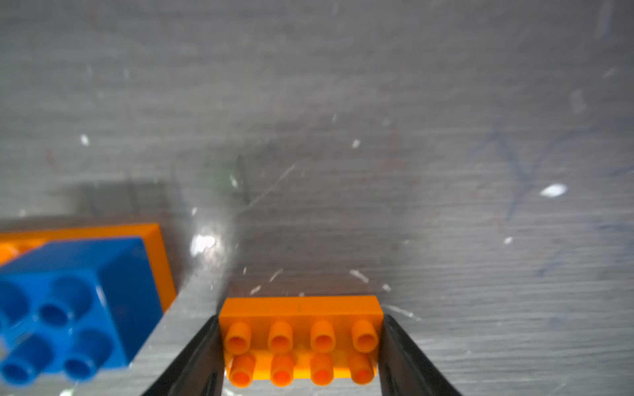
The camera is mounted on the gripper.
- distance camera the orange lego brick near (289, 339)
(Unit: centimeters) Round it.
- Roughly 8 cm.
- I'm about to grab the orange lego brick near (289, 339). How wide is it? (Unit: centimeters) Round it.
- 3 cm, roughly.
- Find the distance between the blue brick near (82, 312) and the camera. (Unit: centimeters) Round it.
- The depth is 6 cm.
- Estimate the actual length of the orange lego brick near (289, 339). (Unit: centimeters) Round it.
- around 6 cm
